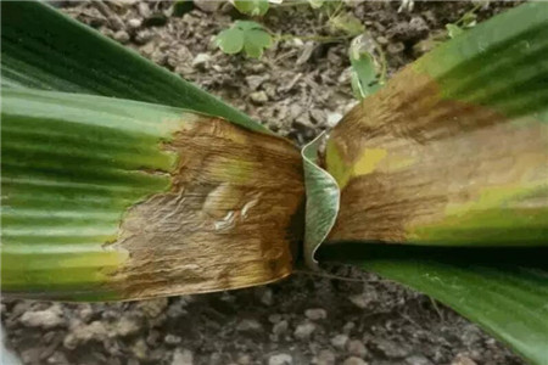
Query: How long would a straight line from the green leaf located at x=318, y=200 to the small pebble located at x=44, y=318 be?
(a) 5.1 cm
(b) 9.4 cm
(c) 32.3 cm
(d) 17.4 cm
Result: b
Query: What depth does the camera see the green leaf located at x=318, y=200 at?
(a) 14.9 cm
(b) 40.4 cm
(c) 9.0 cm
(d) 24.5 cm
Result: b
Query: Straight-line distance, point x=446, y=59 to point x=460, y=116?
Result: 1.7 cm.
Query: Need depth of the small pebble located at x=44, y=318 from the camera.
(a) 81.5 cm
(b) 42.8 cm
Result: b
Query: Checking: how far is point x=446, y=59 from my camera right now?
(a) 84.2 cm
(b) 39.1 cm
Result: b
